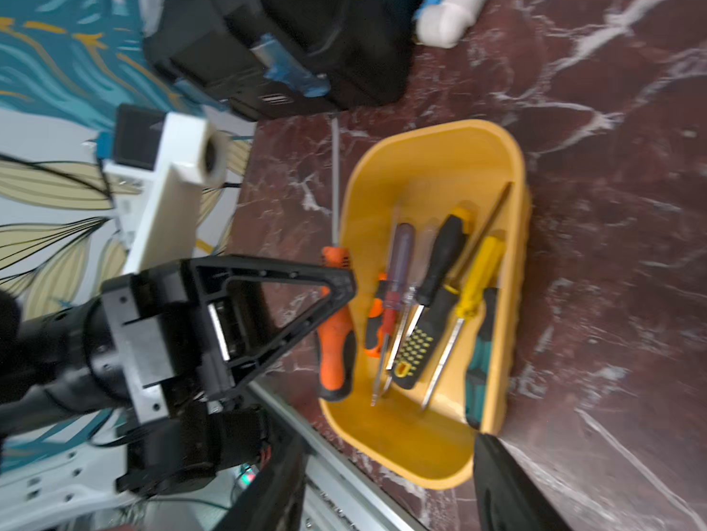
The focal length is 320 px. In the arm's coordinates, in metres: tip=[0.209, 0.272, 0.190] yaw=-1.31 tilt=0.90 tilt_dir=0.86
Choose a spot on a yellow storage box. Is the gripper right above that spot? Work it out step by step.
Yellow storage box: pixel (427, 170)
Where the gripper would land: (531, 393)
Error right in the image ≈ -0.072 m
Error up in the image ≈ 0.188 m
Image right, in the arm's axes = (cos(yaw), sin(yaw)) = (cos(-1.31), sin(-1.31)) = (0.258, -0.966)
Image up, in the arm's axes = (-sin(yaw), cos(yaw)) = (0.966, 0.258)
Move = error right × image right + error up × image up = -0.072 × (0.258, -0.966) + 0.188 × (0.966, 0.258) = (0.163, 0.118) m
New position = tip + move = (0.209, 0.272) + (0.163, 0.118) = (0.372, 0.390) m
Distance to move = √(0.163² + 0.118²) = 0.201 m
Lined up (within 0.02 m)? 0.201 ≥ 0.02, so no
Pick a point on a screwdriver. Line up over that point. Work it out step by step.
Screwdriver: pixel (334, 333)
Where the gripper would land: (531, 393)
Error right in the image ≈ -0.073 m
Error up in the image ≈ 0.037 m
Image right, in the arm's axes = (cos(yaw), sin(yaw)) = (cos(-1.31), sin(-1.31)) = (0.258, -0.966)
Image up, in the arm's axes = (-sin(yaw), cos(yaw)) = (0.966, 0.258)
Move = error right × image right + error up × image up = -0.073 × (0.258, -0.966) + 0.037 × (0.966, 0.258) = (0.017, 0.080) m
New position = tip + move = (0.209, 0.272) + (0.017, 0.080) = (0.226, 0.352) m
Distance to move = √(0.017² + 0.080²) = 0.082 m
Lined up before moving (within 0.02 m)? 0.082 ≥ 0.02, so no
